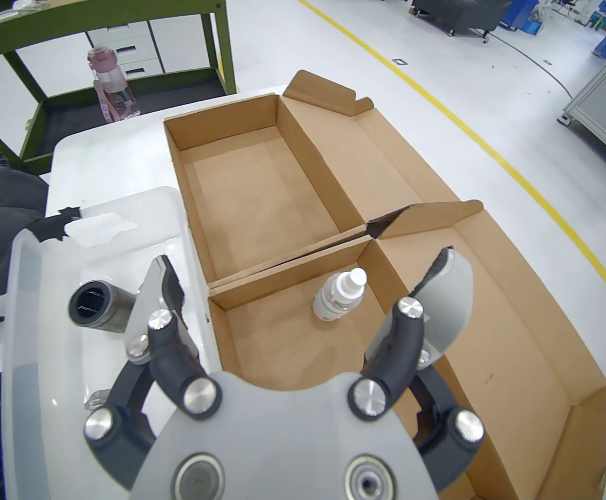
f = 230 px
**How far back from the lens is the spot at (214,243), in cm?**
~34.9 cm

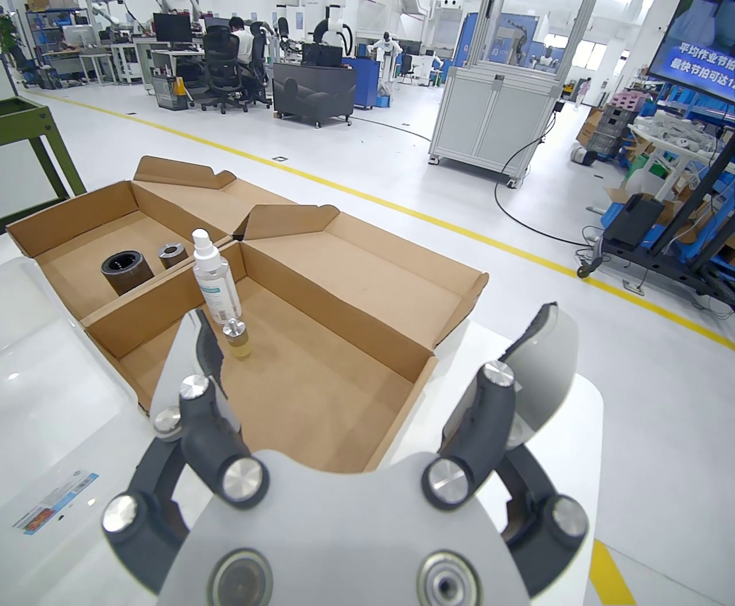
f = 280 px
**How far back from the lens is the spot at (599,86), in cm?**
~456.1 cm

